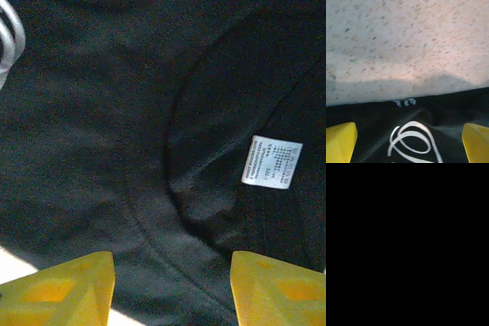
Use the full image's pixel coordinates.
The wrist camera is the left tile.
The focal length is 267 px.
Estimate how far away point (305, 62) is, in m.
0.139
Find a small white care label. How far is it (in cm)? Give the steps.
Position in the image: (271, 162)
Endpoints: (247, 157), (294, 169)
Size in the image = sqrt((294 - 247)**2 + (169 - 157)**2) = 49 px
Actual size ~ 2.8 cm
Distance = focal length * actual size / size in the image = 267 * 2.8 / 49 = 15.3 cm
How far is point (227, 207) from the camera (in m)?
0.158
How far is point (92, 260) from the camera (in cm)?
8.2
